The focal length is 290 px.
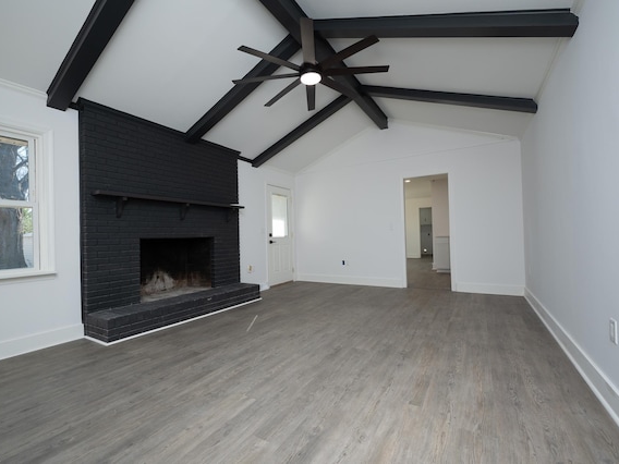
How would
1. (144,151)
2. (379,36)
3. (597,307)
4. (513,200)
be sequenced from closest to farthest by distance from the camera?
(597,307), (379,36), (144,151), (513,200)

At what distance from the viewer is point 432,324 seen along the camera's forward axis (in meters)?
3.29

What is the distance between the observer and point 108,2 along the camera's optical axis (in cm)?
228

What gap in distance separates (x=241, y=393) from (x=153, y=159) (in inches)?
125

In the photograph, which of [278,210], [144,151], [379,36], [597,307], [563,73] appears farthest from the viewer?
[278,210]

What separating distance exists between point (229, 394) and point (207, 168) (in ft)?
11.8

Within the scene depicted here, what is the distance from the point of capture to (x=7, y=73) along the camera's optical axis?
2.62 meters

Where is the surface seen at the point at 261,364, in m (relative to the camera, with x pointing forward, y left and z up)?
(2.38, 0.39, -1.09)

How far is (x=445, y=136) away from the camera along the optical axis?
4.98 meters

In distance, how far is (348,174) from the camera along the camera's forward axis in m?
6.00

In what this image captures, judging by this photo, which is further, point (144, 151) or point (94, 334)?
point (144, 151)

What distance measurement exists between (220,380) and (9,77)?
326 cm

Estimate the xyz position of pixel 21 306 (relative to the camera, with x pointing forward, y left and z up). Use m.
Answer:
(2.76, 2.69, -0.70)

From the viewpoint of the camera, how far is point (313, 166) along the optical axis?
6.43 metres

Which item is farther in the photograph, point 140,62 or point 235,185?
point 235,185

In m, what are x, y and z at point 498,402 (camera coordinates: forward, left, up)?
(1.74, -1.16, -1.05)

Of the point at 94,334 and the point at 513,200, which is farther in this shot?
the point at 513,200

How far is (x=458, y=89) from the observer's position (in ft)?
11.7

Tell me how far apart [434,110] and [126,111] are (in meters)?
4.25

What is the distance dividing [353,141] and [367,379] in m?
4.90

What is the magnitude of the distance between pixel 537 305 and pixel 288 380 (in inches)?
130

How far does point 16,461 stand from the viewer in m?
1.42

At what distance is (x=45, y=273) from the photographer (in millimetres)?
2895
